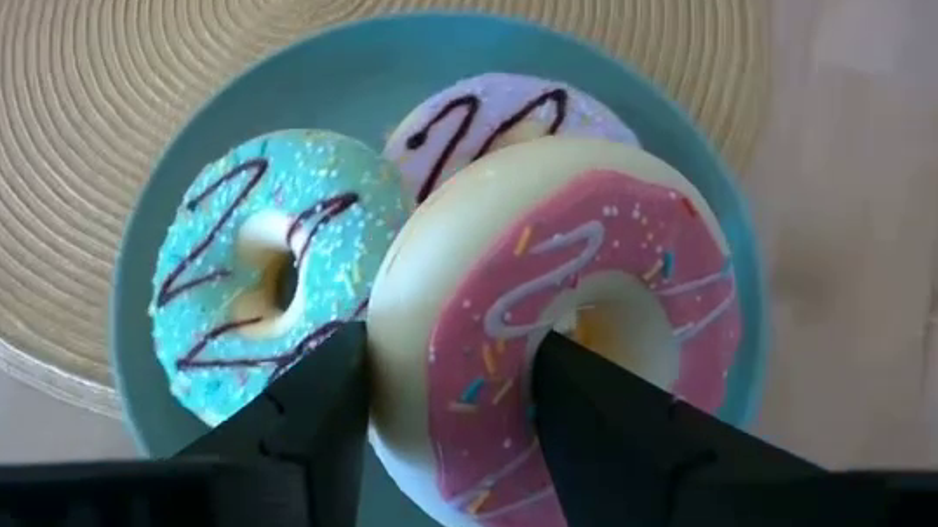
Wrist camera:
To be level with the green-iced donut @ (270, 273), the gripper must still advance 0.049 meters.
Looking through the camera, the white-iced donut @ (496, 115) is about 0.173 meters away.
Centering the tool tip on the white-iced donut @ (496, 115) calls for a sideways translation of 0.018 meters right.
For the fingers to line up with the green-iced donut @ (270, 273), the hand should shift 0.048 meters left.
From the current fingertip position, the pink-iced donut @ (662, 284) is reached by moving 0.039 meters right, 0.013 meters up and 0.003 meters forward.
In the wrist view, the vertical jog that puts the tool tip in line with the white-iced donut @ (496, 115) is 0.036 meters up.
